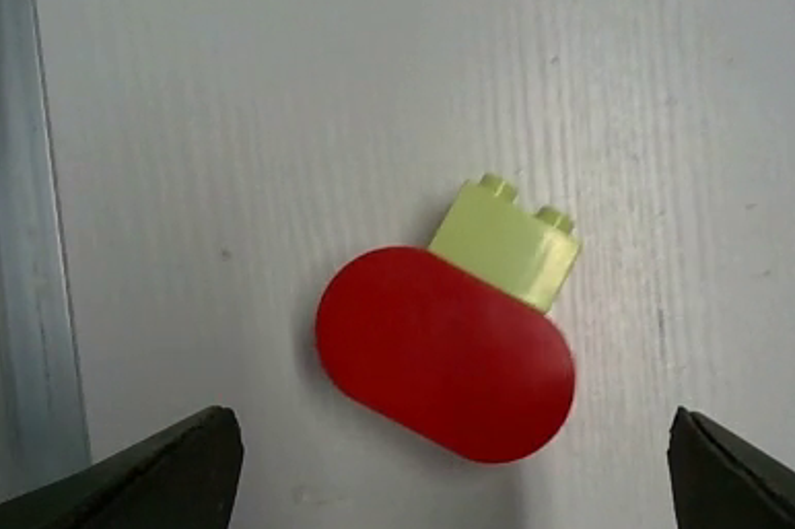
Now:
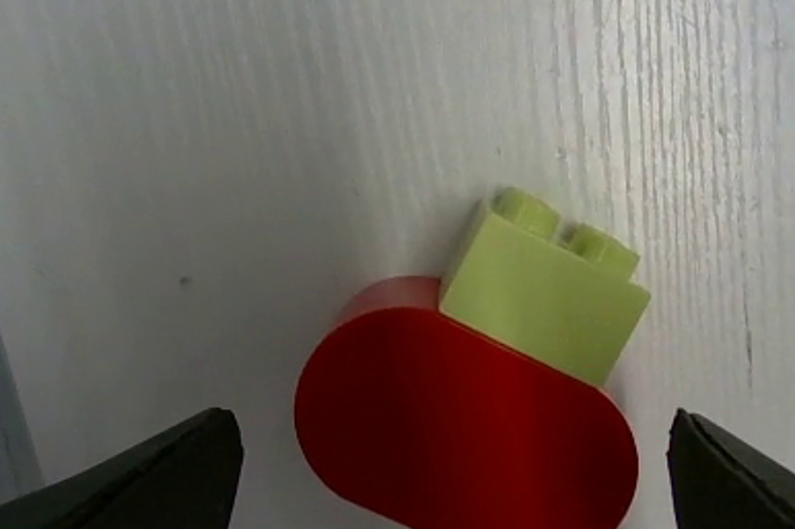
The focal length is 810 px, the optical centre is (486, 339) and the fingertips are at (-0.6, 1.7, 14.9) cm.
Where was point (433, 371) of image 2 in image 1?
[421, 293]
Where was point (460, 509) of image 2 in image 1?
[439, 405]
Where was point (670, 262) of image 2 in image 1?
[598, 252]
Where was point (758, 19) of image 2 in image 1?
[656, 82]
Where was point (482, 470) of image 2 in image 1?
[457, 374]
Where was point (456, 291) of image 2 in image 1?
[440, 236]
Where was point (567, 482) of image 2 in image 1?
[521, 388]
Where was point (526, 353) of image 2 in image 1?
[491, 283]
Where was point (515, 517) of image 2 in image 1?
[481, 414]
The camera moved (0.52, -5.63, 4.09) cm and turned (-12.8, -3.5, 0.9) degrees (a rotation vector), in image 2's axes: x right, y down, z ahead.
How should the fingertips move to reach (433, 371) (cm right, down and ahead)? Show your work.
Match in image 1: (421, 293)
Lens distortion: small
Without the rotation = (421, 293) rotated by (12.8, 3.5, -0.9) degrees = (467, 107)
Shift in y = 107 - 371 = -264 px
Pixels from centre = 107 - 339 = -232 px
Depth = (focal length * move down - pixels from centre * move ahead) / shift = (810 * (-5.63) - (-232) * 4.09) / (-264) = (-4560.3 - (-948.88)) / (-264) = -3611.42 / (-264) = 13.7 cm
Right of the camera = (x - centre x) * depth / focal length = (433 - 486) * 13.7 / 810 = -0.9 cm
Down from the camera = (y - centre y) * depth / focal length = (371 - 339) * 13.7 / 810 = 0.5 cm
From the fingertips = (right, down, depth) - fingertips = (-0.9, 0.5, 13.7) - (-0.6, 1.7, 14.9) = (-0.3, -1.2, -1.2) cm
Would closing now pinch that exact spot? maybe
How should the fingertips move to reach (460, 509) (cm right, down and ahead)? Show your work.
Match in image 1: (439, 405)
Lens distortion: small
Without the rotation = (439, 405) rotated by (12.8, 3.5, -0.9) degrees = (488, 223)
Shift in y = 223 - 509 = -286 px
Pixels from centre = 223 - 339 = -116 px
Depth = (focal length * move down - pixels from centre * move ahead) / shift = (810 * (-5.63) - (-116) * 4.09) / (-286) = (-4560.3 - (-474.44)) / (-286) = -4085.86 / (-286) = 14.3 cm
Right of the camera = (x - centre x) * depth / focal length = (460 - 486) * 14.3 / 810 = -0.5 cm
Down from the camera = (y - centre y) * depth / focal length = (509 - 339) * 14.3 / 810 = 3.0 cm
From the fingertips = (right, down, depth) - fingertips = (-0.5, 3.0, 14.3) - (-0.6, 1.7, 14.9) = (0.1, 1.3, -0.6) cm
Would closing now pinch that exact spot? yes
